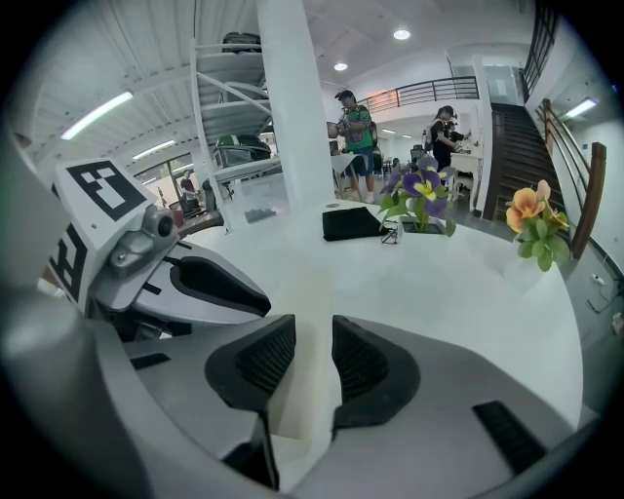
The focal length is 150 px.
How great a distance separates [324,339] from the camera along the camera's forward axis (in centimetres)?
13.8

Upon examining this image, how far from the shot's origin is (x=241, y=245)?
1.262ft

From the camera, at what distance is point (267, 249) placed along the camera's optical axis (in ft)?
1.095

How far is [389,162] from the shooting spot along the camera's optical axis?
4.788 m

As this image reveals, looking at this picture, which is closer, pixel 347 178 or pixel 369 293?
pixel 369 293

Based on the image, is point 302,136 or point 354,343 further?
point 302,136

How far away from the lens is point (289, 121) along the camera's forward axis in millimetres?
653

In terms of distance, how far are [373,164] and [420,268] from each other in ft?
6.308

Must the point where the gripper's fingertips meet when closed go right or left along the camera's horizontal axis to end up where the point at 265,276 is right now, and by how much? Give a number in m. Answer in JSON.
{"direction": "left", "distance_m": 0.076}

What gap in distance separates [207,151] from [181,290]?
38.15 inches

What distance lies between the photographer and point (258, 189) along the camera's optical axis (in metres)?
1.052

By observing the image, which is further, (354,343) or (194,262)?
(194,262)

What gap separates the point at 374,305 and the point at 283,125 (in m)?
0.938

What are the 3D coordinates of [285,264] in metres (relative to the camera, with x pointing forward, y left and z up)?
(0.270, 0.052, -0.036)

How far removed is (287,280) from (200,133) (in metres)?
0.974

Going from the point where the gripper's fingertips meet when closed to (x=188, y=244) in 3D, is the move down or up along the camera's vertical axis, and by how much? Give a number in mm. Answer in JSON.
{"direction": "up", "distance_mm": 54}

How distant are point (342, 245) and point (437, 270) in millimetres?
177

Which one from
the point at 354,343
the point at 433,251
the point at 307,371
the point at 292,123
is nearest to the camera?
the point at 354,343

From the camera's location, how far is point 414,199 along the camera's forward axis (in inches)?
5.96

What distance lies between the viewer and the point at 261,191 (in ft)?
3.491

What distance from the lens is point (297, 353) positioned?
12.8 cm

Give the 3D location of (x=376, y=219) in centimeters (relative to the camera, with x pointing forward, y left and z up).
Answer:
(36.4, -16.6, 6.6)

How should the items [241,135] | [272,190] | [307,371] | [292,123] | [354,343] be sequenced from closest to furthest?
1. [354,343]
2. [307,371]
3. [292,123]
4. [241,135]
5. [272,190]

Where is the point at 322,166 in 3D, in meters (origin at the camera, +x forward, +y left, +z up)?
(0.833, -0.055, 0.480)

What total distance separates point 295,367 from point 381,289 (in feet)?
0.453

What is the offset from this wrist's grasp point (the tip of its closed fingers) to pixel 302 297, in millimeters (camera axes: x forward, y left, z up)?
(88, 7, -19)

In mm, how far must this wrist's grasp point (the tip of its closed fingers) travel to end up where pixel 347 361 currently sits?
45
